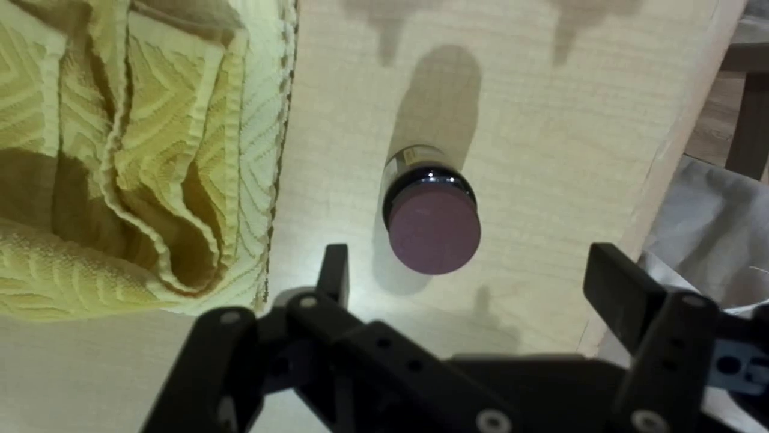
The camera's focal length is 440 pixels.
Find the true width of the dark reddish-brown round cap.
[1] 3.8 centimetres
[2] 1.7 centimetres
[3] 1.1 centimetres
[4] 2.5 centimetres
1
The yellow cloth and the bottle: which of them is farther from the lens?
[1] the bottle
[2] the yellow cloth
2
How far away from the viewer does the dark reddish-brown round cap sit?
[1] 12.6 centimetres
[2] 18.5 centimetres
2
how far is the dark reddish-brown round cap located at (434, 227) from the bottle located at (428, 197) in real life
1.3 centimetres
